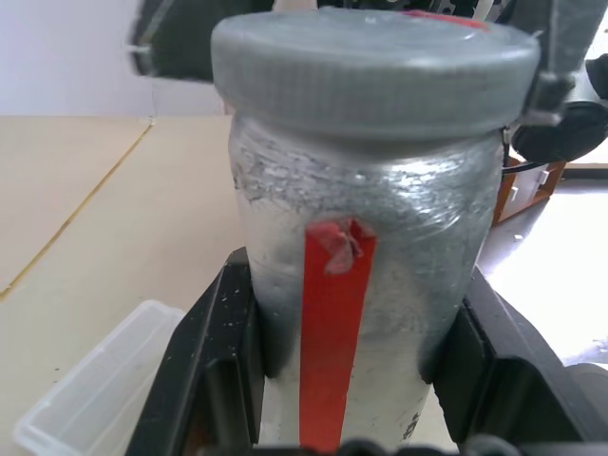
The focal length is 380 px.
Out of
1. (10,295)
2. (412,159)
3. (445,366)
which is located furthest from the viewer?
(10,295)

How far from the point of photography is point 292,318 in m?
0.066

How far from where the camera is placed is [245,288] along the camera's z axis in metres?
0.073

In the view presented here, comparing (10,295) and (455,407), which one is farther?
(10,295)

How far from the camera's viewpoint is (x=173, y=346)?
6.3 centimetres

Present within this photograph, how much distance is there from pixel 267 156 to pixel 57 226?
391mm

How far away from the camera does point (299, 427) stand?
0.264 feet

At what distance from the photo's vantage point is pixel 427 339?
6.8 centimetres

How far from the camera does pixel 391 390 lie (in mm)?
74

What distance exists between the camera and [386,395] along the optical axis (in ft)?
0.243

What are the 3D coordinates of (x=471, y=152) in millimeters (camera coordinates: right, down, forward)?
(24, -11, 55)

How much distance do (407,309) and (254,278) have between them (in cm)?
2.8

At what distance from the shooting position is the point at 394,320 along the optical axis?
6.2 centimetres

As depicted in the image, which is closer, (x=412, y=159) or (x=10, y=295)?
(x=412, y=159)

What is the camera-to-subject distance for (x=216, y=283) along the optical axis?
0.076 metres

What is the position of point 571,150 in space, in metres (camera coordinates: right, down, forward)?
(0.209, -0.062, 0.291)

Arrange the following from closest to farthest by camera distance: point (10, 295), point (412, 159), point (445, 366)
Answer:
point (412, 159) → point (445, 366) → point (10, 295)

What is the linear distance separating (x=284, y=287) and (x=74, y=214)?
0.398m

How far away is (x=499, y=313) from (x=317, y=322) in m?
0.033

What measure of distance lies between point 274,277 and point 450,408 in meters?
0.044

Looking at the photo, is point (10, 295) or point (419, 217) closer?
point (419, 217)

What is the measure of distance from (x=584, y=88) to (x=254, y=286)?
0.312 metres

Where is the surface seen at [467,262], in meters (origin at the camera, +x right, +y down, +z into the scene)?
(0.027, 0.006, 0.062)
